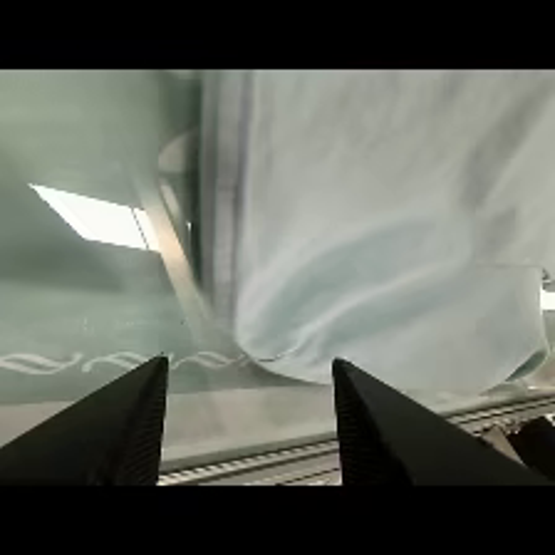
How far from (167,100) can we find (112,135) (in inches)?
0.62

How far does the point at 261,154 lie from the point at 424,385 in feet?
0.909

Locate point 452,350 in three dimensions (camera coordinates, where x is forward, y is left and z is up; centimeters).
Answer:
(38.5, -12.5, -4.1)

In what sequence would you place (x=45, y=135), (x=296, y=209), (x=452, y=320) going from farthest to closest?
1. (x=452, y=320)
2. (x=296, y=209)
3. (x=45, y=135)

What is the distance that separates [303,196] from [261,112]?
0.147 feet

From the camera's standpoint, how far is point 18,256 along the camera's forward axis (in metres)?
0.151

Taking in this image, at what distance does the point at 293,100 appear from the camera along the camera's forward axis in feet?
0.554

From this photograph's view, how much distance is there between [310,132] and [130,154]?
2.35 inches

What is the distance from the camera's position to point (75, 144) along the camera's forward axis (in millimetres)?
139

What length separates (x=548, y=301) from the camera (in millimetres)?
417

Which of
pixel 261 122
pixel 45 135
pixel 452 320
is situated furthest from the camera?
pixel 452 320

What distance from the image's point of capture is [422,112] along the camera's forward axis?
0.203 metres

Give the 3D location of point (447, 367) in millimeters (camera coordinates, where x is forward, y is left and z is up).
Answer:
(402, -127, -55)

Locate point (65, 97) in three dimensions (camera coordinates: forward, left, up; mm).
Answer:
(130, 42, 42)

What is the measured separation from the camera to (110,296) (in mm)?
184

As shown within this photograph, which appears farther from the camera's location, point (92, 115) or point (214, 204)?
point (214, 204)

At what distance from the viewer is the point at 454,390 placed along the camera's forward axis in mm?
446

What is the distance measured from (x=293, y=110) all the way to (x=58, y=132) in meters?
0.068

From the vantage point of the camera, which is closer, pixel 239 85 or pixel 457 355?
pixel 239 85

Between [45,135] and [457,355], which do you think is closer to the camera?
[45,135]

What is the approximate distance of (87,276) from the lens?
0.173 meters

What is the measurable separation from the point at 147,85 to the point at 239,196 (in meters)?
0.051

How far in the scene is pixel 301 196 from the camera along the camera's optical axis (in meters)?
0.201
